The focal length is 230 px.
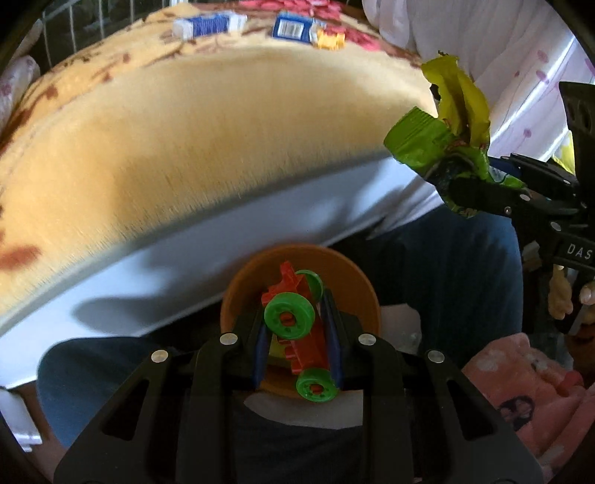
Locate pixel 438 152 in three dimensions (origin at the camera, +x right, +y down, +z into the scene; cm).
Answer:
(6.7, -4.3, 8.9)

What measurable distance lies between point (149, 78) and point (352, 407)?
0.439 m

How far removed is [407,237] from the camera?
0.382m

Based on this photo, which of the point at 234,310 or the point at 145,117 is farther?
the point at 234,310

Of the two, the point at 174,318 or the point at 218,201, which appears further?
the point at 174,318

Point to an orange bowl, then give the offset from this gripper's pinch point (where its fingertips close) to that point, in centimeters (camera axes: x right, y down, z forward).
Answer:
(357, 283), offset (9.8, 3.5, 24.2)

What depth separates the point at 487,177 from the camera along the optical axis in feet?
0.310

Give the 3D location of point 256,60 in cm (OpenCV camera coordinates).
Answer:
(-3.8, -16.1, 15.3)

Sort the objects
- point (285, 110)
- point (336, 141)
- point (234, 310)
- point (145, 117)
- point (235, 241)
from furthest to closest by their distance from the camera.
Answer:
point (234, 310) > point (235, 241) > point (336, 141) > point (285, 110) > point (145, 117)

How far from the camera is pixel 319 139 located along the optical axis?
0.519ft

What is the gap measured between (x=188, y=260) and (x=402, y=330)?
0.377 metres

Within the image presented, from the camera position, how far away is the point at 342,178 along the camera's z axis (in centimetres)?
28.4

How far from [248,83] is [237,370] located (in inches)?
6.65

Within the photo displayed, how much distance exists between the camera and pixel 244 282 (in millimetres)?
344

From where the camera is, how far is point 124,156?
0.316 ft

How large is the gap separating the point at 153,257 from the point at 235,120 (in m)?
0.166

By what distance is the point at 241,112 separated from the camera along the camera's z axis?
0.410 ft

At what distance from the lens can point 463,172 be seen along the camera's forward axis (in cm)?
9.8
